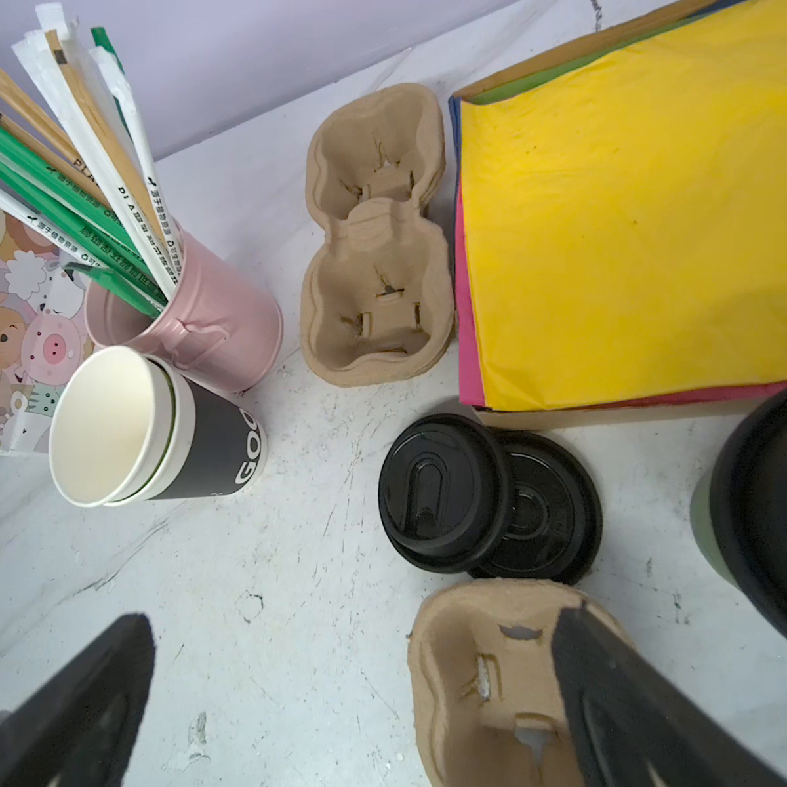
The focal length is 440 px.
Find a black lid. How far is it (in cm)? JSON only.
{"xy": [444, 484], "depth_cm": 25.7}
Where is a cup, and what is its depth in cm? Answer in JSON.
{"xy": [204, 444], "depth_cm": 28.0}
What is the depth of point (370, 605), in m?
0.29
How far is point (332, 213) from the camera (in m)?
0.34
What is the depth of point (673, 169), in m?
0.23
